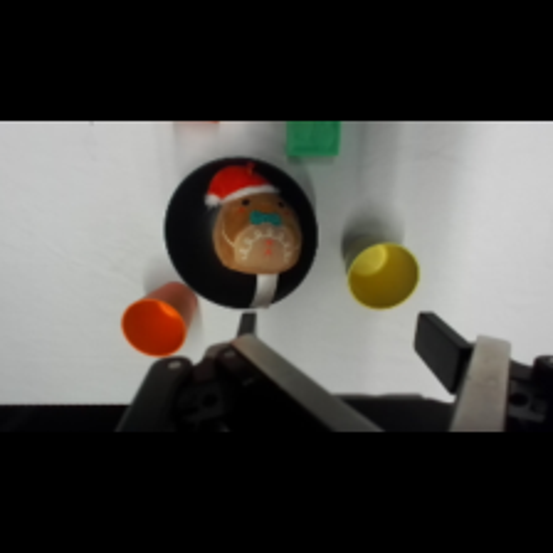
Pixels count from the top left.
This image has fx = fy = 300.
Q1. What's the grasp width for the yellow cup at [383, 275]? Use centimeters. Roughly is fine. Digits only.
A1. 9

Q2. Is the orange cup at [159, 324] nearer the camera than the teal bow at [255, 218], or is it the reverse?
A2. teal bow

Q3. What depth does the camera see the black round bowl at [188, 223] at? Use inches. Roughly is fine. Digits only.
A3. 14

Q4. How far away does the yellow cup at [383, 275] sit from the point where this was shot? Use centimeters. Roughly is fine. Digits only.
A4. 40

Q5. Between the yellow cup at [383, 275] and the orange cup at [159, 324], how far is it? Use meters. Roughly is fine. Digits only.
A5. 0.32

